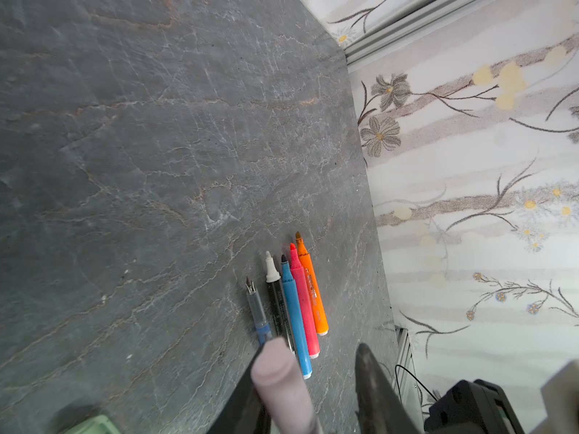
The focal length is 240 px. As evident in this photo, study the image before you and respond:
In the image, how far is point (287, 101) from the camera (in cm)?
31.6

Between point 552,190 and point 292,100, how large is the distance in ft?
1.843

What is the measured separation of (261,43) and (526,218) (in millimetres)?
614

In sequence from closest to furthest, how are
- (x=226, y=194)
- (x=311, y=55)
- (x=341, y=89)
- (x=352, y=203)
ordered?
(x=226, y=194) → (x=311, y=55) → (x=352, y=203) → (x=341, y=89)

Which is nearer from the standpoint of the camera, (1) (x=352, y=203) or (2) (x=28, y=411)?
(2) (x=28, y=411)

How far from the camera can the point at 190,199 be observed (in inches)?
7.29

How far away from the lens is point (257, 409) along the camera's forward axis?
6.8cm

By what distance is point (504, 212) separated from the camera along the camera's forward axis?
49.9cm

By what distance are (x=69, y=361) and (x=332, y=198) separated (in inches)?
12.83

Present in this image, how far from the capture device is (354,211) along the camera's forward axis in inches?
18.02

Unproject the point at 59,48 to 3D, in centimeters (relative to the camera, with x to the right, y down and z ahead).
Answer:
(-11.8, -8.2, 13.8)

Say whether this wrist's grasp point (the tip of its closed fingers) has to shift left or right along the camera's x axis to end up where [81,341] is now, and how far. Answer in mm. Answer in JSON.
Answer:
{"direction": "left", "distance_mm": 109}

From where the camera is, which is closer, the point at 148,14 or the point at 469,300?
the point at 148,14

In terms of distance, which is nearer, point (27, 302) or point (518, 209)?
point (27, 302)

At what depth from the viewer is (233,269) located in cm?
20.8

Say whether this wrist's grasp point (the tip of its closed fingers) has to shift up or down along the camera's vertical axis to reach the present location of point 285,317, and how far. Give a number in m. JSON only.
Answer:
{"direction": "down", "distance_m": 0.038}

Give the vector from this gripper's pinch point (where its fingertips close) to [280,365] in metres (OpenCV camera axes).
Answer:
(-0.012, -0.010, -0.025)

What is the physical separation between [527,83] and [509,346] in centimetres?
55.9

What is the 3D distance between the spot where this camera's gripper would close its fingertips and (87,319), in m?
0.114

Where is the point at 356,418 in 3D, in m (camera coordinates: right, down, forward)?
(0.100, 0.278, 0.350)

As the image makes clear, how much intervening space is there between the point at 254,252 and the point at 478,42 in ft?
2.081

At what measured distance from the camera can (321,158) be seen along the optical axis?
374mm

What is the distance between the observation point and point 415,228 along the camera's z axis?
0.610 metres

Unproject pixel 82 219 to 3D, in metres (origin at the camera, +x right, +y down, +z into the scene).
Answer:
(-0.104, 0.001, 0.135)

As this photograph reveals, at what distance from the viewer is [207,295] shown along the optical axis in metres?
0.184

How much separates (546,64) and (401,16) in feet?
1.015

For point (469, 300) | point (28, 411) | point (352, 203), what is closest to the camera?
point (28, 411)
